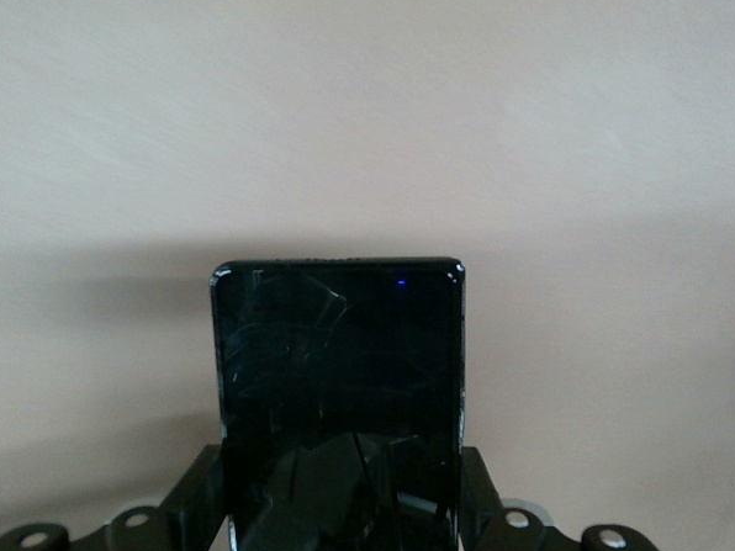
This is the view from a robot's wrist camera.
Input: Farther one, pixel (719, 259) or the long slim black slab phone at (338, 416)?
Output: Probably pixel (719, 259).
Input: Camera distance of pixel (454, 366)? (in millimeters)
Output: That's 130 mm.
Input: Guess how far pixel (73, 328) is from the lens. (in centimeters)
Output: 17.6 cm.
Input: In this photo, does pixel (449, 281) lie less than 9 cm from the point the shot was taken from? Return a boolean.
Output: False
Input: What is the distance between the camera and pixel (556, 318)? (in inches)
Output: The depth is 9.8 in.
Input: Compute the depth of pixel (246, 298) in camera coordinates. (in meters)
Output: 0.130 m, roughly.
